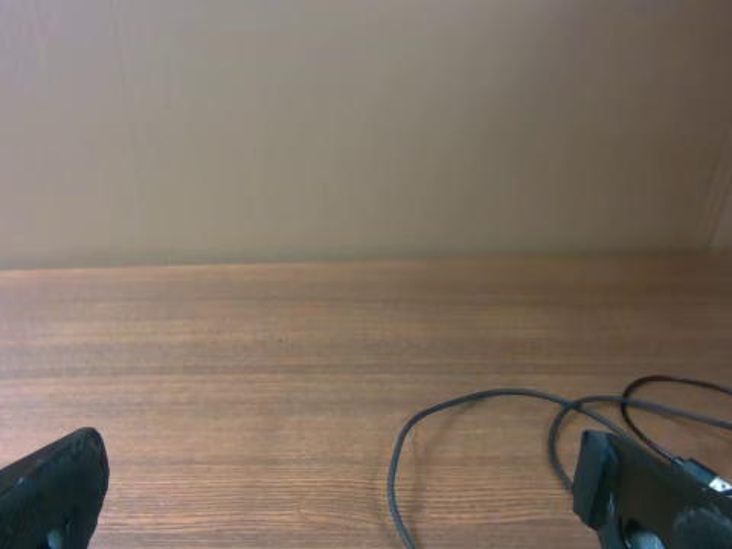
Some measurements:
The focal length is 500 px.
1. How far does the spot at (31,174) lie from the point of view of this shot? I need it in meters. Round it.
Close to 0.58m.
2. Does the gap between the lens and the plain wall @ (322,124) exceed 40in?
no
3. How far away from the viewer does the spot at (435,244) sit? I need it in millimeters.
659mm from the camera.
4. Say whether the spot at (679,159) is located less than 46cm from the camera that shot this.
no
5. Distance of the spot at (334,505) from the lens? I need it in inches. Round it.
About 12in from the camera.
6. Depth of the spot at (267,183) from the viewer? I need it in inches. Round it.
I'd say 24in.
